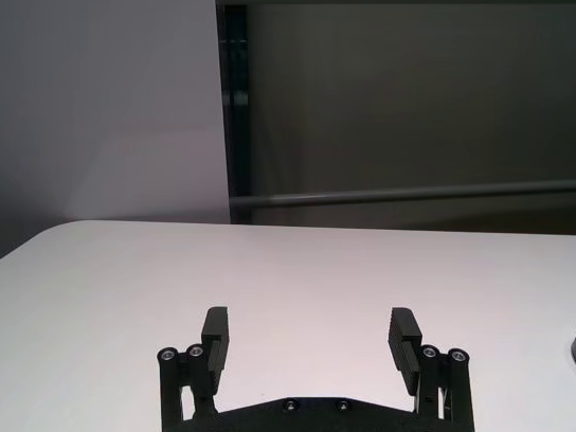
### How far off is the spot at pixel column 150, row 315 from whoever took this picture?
0.378 m

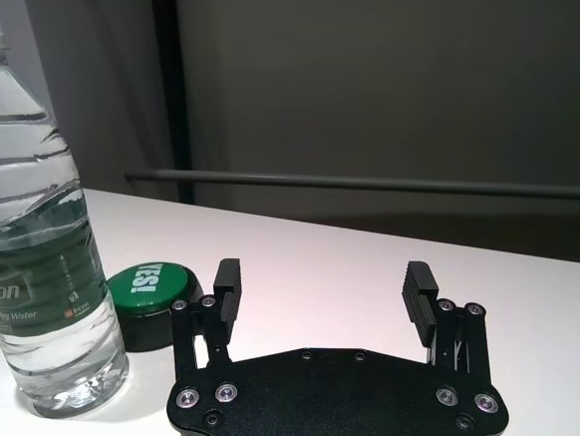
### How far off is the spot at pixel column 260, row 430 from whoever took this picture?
0.093 m

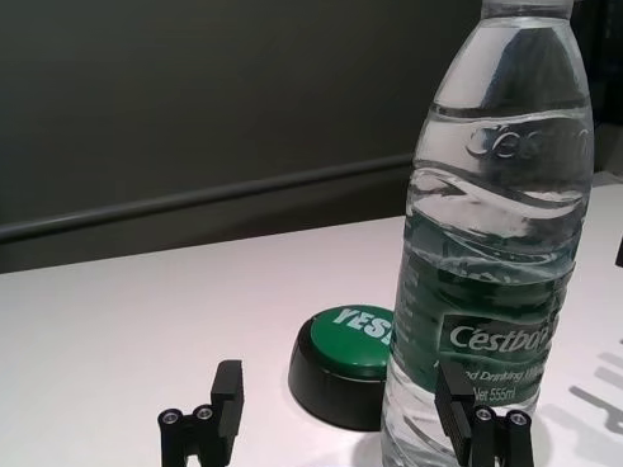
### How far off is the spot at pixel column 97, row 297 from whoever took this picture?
0.397 m

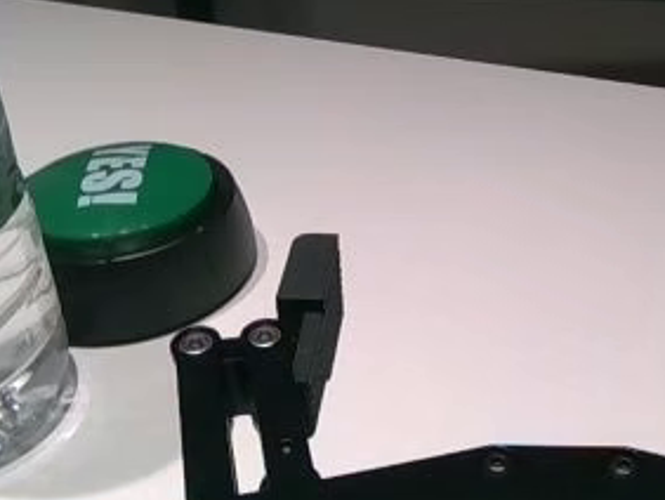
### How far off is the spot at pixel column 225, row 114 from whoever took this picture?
0.451 m

